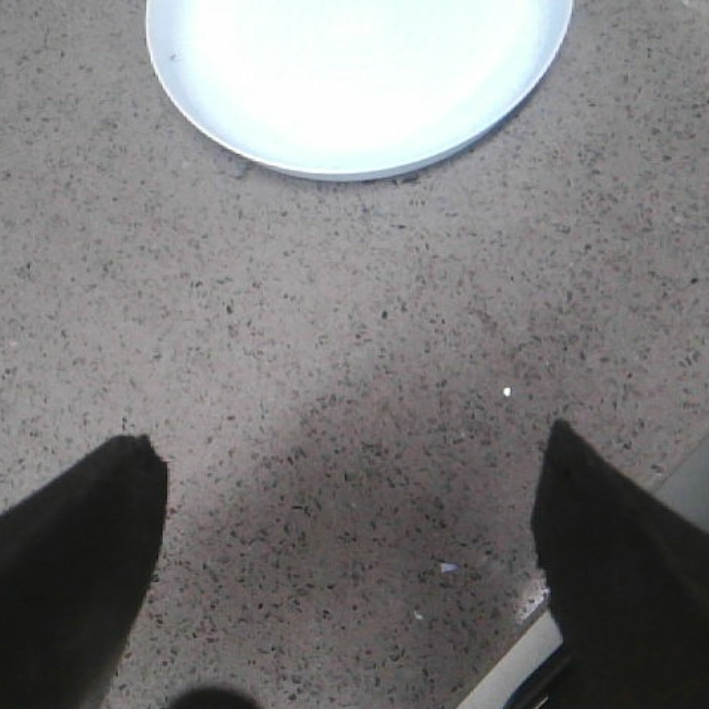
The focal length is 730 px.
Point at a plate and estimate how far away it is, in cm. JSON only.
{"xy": [341, 90], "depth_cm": 31.9}
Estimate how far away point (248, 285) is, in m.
0.29
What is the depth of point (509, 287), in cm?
28.1
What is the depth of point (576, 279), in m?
0.28
